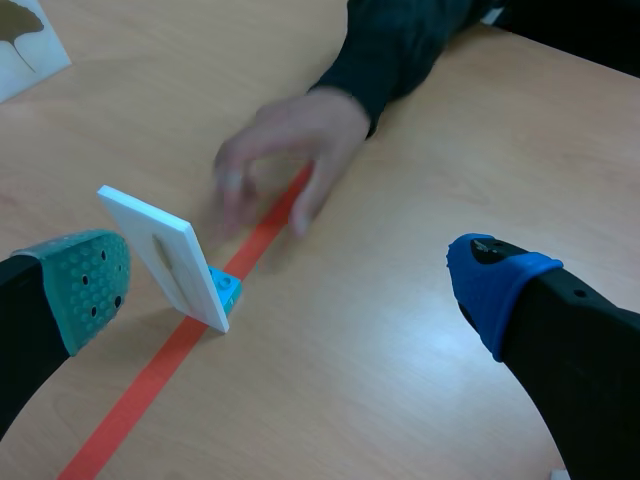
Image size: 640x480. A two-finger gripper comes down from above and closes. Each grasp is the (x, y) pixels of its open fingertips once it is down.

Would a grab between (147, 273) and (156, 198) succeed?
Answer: Yes

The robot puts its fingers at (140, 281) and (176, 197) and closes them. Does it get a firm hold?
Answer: Yes

